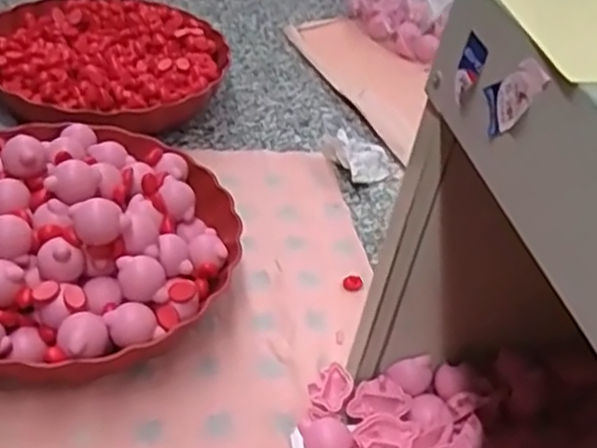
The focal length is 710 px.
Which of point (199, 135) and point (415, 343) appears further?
point (199, 135)

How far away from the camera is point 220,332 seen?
48.3 cm

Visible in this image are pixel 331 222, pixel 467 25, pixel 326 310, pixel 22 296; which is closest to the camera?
pixel 467 25

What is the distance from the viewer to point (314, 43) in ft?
2.762

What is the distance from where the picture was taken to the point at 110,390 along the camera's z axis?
43.7cm

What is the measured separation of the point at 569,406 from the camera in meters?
0.438

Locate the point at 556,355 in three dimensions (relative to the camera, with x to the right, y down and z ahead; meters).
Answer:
(0.156, 0.079, 0.443)

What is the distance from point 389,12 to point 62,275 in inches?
23.46

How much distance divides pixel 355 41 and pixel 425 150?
0.550 metres

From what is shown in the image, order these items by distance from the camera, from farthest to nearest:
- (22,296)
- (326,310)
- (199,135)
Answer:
1. (199,135)
2. (326,310)
3. (22,296)

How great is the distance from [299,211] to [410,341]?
0.208 m

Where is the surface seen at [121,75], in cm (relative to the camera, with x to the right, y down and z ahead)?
(-15.6, -13.1, 62.0)

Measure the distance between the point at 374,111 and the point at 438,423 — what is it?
39.6 centimetres

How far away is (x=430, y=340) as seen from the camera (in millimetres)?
430

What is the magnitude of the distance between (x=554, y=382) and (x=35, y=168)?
1.163 ft

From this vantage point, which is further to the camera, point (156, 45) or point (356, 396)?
point (156, 45)

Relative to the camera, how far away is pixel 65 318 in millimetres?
410

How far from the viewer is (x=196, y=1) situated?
2.905ft

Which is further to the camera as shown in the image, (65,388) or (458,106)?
(65,388)

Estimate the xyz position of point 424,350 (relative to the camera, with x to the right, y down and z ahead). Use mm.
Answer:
(76, 76, 435)

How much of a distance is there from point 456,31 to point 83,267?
26.5 cm

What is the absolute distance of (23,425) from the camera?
16.23 inches

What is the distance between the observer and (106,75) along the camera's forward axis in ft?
2.019
